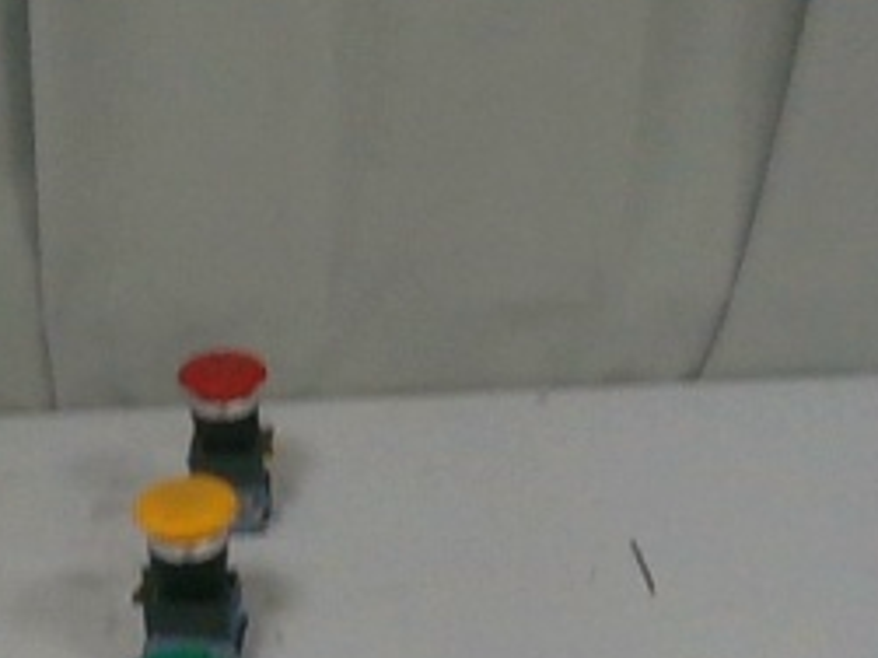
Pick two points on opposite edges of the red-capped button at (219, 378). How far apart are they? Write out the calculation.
Real size ≈ 3.7 cm
Opposite edges: (180, 378), (267, 378)
Apparent size = 267 − 180 = 87 px
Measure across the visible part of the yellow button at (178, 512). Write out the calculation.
Real size ≈ 3.6 cm
Opposite edges: (134, 512), (236, 512)
Apparent size = 236 − 134 = 102 px
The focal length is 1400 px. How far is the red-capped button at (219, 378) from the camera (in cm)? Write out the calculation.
Distance from the camera = focal length × real size / apparent size = 1400 × 3.7 / 87 = 59.5 cm
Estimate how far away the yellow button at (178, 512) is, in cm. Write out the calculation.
Distance from the camera = focal length × real size / apparent size = 1400 × 3.6 / 102 = 49.4 cm
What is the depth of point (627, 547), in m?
0.595
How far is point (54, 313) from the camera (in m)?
0.674
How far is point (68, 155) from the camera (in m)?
0.620
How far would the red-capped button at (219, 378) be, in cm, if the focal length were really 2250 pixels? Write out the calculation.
Distance from the camera = focal length × real size / apparent size = 2250 × 3.7 / 87 = 95.7 cm
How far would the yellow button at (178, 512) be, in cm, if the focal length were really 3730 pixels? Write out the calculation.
Distance from the camera = focal length × real size / apparent size = 3730 × 3.6 / 102 = 131.6 cm
